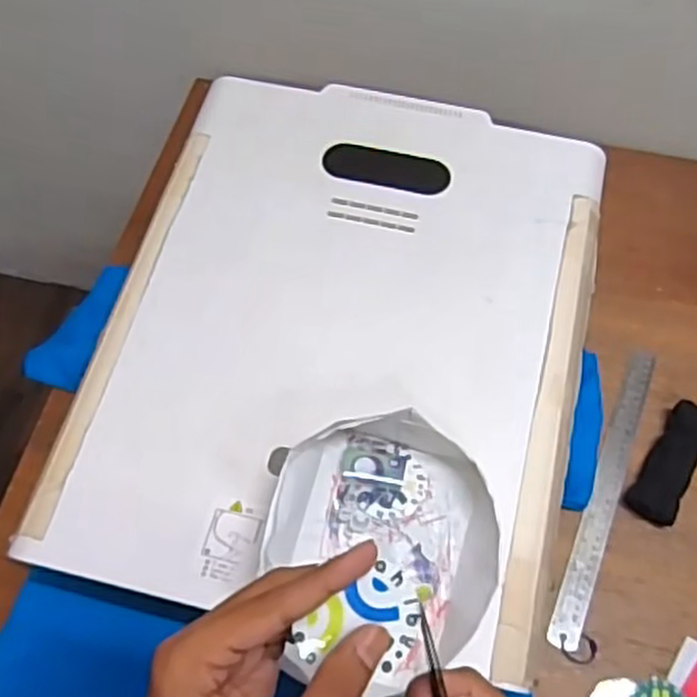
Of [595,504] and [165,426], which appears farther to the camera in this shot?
[595,504]

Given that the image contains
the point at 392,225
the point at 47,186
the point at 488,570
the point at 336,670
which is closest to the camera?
the point at 336,670

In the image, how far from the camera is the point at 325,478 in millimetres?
588

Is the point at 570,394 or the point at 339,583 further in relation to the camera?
the point at 570,394

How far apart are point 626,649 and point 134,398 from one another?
494mm

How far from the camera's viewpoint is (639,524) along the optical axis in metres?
0.744

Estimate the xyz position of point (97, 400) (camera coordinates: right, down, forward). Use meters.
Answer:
(-0.208, 0.043, 0.634)

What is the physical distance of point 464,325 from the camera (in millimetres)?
656

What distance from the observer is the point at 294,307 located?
670 millimetres

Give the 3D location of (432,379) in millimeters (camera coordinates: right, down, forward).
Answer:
(70, 26, 636)

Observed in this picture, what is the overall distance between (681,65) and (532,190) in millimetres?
476

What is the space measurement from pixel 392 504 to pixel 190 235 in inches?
12.30

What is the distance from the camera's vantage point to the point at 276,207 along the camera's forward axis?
71.6 cm

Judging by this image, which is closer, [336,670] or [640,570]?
[336,670]

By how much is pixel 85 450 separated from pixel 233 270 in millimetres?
201

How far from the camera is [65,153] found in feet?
5.931

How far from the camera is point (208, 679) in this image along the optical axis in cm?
30.8

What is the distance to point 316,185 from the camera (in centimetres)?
72.4

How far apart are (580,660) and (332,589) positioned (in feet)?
1.533

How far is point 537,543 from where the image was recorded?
578mm

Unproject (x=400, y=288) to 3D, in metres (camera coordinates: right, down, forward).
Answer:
(0.046, -0.053, 0.676)

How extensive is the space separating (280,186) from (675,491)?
0.482 m

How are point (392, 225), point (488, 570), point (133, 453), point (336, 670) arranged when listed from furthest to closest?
point (392, 225), point (133, 453), point (488, 570), point (336, 670)
